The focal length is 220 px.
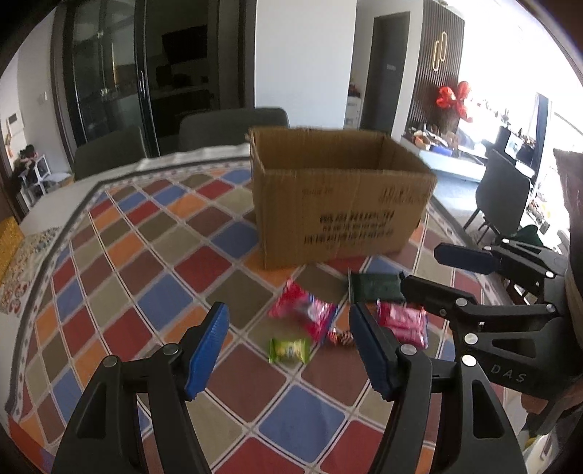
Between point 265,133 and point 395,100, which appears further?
point 395,100

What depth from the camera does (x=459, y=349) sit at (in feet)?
0.234

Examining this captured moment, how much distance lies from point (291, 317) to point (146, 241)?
28.1 centimetres

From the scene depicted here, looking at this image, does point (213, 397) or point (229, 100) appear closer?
point (213, 397)

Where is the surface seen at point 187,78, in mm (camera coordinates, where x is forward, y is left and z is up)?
(2331, 1482, 2482)

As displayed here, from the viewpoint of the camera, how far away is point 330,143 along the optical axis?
325 mm

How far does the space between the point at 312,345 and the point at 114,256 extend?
0.353m

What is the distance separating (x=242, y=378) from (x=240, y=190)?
0.357 m

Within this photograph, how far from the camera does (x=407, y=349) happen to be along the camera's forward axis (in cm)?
7.1

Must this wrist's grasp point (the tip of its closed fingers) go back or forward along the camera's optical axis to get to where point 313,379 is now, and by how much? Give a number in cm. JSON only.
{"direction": "forward", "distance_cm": 7.8}

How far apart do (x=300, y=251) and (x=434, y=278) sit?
0.226 meters

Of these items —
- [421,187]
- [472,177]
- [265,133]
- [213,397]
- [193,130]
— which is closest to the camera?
[213,397]

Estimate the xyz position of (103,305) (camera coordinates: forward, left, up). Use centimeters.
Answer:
(24.2, 27.6, -8.5)

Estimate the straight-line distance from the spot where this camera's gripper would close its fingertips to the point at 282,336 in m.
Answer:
0.130

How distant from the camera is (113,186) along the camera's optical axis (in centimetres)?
47.9

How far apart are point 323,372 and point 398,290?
0.148 m

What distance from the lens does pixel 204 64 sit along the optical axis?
222.6 cm

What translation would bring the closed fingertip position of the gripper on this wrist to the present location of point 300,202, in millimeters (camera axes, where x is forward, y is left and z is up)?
(97, -12, 82)

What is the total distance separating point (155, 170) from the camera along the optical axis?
53.4 centimetres

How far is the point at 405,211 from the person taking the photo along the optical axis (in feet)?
0.870

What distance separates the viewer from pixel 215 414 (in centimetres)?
17.3

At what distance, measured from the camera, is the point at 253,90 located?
108.4 cm

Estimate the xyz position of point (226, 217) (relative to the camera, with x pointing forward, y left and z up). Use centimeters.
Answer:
(38.6, 11.0, 5.5)

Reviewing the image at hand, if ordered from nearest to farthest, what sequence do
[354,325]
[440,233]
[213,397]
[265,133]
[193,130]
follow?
[354,325] → [213,397] → [265,133] → [440,233] → [193,130]

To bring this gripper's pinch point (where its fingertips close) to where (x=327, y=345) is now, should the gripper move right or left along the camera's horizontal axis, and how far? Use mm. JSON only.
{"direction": "right", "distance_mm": 44}

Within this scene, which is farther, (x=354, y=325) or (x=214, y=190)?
(x=214, y=190)

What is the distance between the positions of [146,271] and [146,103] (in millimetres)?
1440
